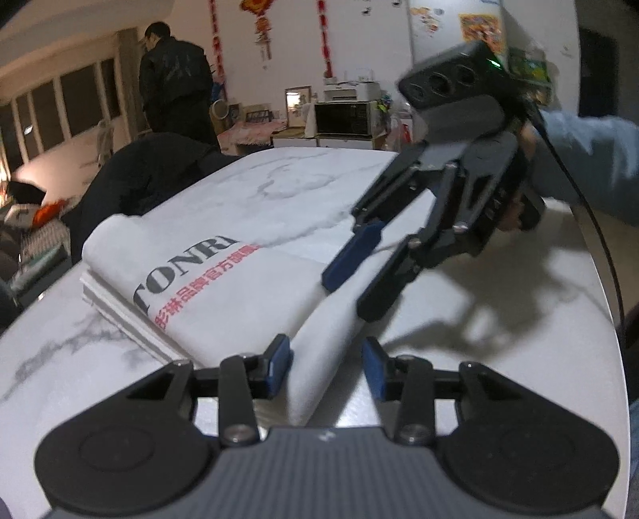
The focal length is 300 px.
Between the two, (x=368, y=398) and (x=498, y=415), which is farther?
(x=368, y=398)

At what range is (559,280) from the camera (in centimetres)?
19.6

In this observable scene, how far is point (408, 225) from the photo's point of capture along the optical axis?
28.7cm

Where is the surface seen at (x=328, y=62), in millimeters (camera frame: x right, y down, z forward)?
(23, -1808, 2062)

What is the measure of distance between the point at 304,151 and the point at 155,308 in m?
0.46

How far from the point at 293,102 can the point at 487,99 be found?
2779 mm

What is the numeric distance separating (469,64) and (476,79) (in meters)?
0.01

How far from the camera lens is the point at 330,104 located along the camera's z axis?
2.00m

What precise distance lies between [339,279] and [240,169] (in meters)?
0.39

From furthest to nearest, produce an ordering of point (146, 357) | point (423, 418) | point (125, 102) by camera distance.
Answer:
point (125, 102)
point (146, 357)
point (423, 418)

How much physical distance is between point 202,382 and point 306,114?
2734 millimetres

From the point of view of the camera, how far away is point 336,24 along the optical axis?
5.932 feet

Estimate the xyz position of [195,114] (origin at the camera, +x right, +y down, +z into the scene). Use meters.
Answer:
(-0.557, -0.680, 1.044)

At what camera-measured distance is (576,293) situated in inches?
7.12

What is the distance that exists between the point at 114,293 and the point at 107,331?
34 mm

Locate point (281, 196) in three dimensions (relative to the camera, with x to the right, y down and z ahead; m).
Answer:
(-0.057, -0.100, 0.369)

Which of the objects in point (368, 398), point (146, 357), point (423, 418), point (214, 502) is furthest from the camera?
point (146, 357)

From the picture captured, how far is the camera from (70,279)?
0.896 ft

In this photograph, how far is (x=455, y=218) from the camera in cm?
15.2

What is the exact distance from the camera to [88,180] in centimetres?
276.4

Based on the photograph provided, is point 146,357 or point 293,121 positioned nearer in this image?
point 146,357

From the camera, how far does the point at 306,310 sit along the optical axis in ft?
0.59

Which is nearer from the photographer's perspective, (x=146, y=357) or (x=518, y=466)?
(x=518, y=466)
